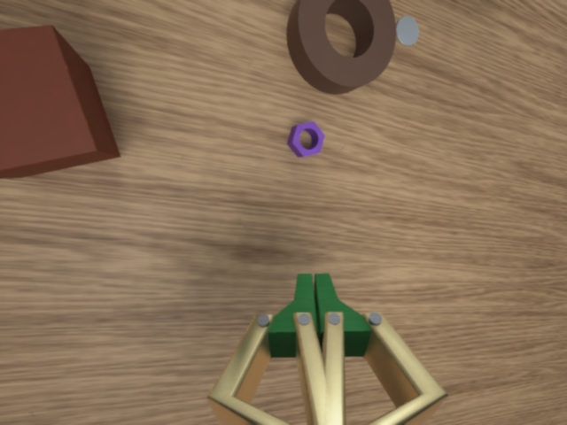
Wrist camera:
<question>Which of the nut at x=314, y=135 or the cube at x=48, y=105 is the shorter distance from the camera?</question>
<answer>the cube</answer>
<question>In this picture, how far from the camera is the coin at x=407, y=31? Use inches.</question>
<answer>around 7.8 inches</answer>
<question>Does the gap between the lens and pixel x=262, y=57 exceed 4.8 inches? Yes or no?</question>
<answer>yes</answer>
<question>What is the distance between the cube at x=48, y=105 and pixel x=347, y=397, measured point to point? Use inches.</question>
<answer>around 10.1 inches</answer>
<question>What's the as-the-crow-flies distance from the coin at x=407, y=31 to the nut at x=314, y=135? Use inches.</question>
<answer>around 3.9 inches</answer>
